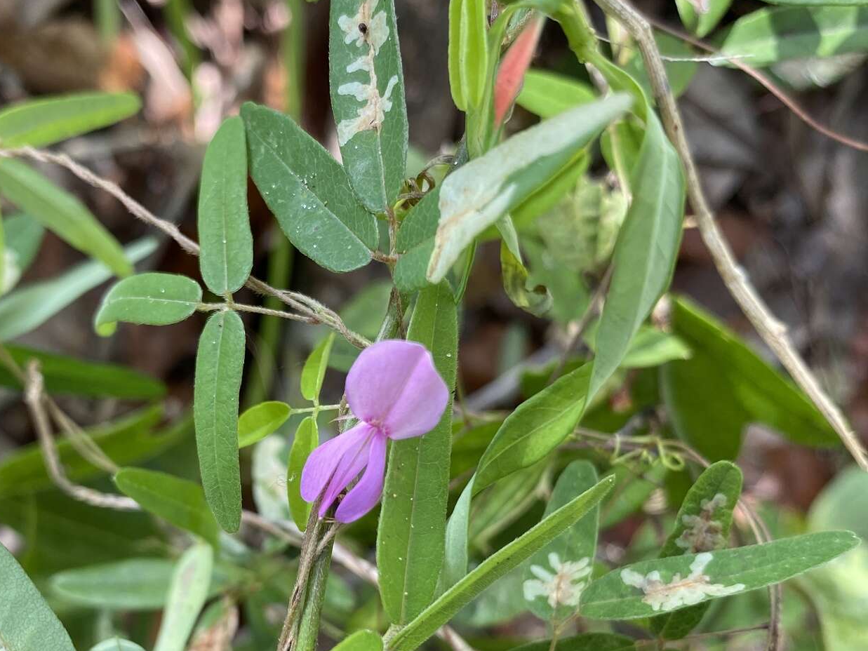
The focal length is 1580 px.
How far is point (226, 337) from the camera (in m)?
0.192
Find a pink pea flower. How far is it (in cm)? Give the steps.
Pixel: (382, 418)
Edge pixels: (321, 514), (423, 345)
Span in the image = √((423 - 321)² + (514 - 345)²) = 197 px
Actual span ≈ 2.1 cm
Distance = focal length × actual span / span in the image = 1580 × 2.1 / 197 = 16.8 cm
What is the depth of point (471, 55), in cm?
17.5
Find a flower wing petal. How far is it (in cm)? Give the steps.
Pixel: (397, 388)
Edge pixels: (360, 353), (436, 424)
Span in the image = √((436 - 360)² + (424 - 353)²) = 104 px
Actual span ≈ 1.1 cm
Distance = focal length × actual span / span in the image = 1580 × 1.1 / 104 = 16.7 cm
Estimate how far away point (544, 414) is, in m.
0.181
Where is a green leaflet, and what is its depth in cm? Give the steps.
Pixel: (419, 478)
Edge pixels: (401, 622), (444, 286)
Span in the image = √((444 - 401)² + (622 - 286)²) = 339 px
Actual span ≈ 3.7 cm
Distance = focal length × actual span / span in the image = 1580 × 3.7 / 339 = 17.2 cm
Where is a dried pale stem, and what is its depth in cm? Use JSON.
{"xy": [187, 241], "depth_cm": 20.5}
